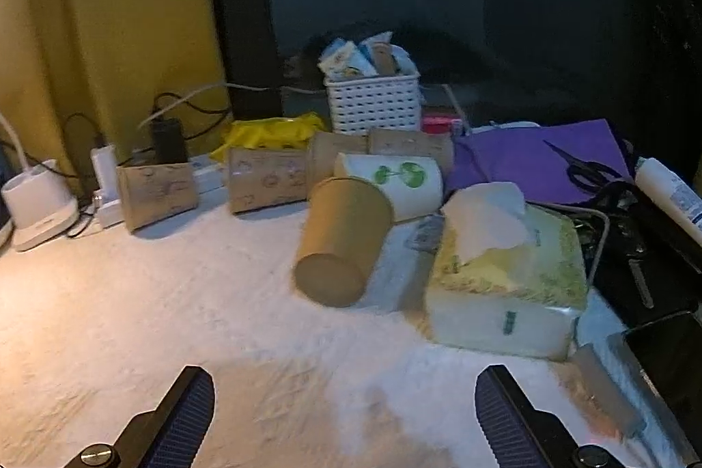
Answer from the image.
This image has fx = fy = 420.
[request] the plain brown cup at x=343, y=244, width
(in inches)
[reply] 2.2 inches.
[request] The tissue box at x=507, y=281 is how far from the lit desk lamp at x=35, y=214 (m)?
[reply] 0.551 metres.
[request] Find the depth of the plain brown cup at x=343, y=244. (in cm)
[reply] 27.7 centimetres.
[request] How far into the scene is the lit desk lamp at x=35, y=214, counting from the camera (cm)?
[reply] 44.4 centimetres.
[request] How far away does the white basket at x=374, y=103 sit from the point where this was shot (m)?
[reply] 0.430 metres.
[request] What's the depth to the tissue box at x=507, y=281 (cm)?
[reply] 21.8 centimetres.
